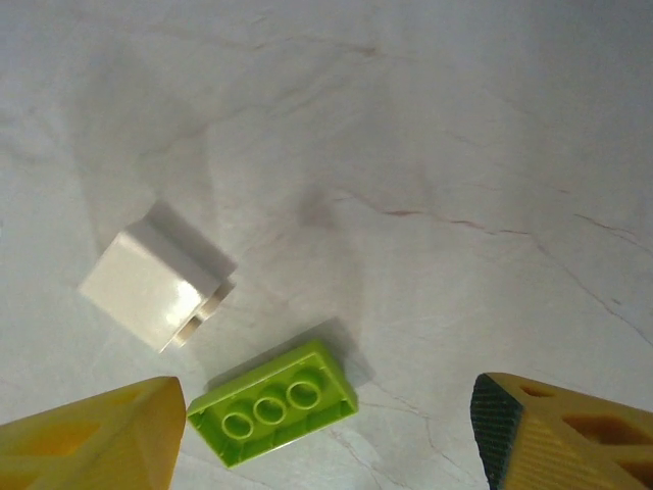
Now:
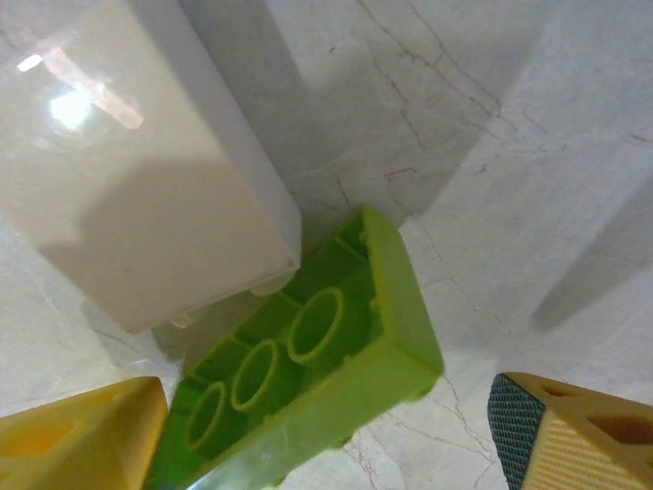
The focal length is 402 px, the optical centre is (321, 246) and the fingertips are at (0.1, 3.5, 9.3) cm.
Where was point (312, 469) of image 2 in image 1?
[308, 451]
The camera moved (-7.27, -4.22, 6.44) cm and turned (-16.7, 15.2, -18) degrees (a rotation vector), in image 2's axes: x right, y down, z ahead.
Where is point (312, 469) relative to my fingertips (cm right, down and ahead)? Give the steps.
Same point in image 1: (308, 451)
Lens distortion: small
Corrected for the turn = (308, 451) rotated by (16.7, -15.2, 18) degrees = (161, 299)
Parallax in y = 299 - 469 = -170 px
Pixels from centre = 299 - 246 = 53 px
Depth = (focal length * move down - pixels from centre * move ahead) / parallax = (402 * (-4.22) - 53 * 6.44) / (-170) = (-1696.44 - 341.32) / (-170) = -2037.76 / (-170) = 12.0 cm
Right of the camera = (x - centre x) * depth / focal length = (312 - 321) * 12.0 / 402 = -0.3 cm
Down from the camera = (y - centre y) * depth / focal length = (469 - 246) * 12.0 / 402 = 6.7 cm
Offset = (right, down, depth) - fingertips = (-0.3, 6.7, 12.0) - (0.1, 3.5, 9.3) = (-0.4, 3.2, 2.7) cm
Between the fingers? no
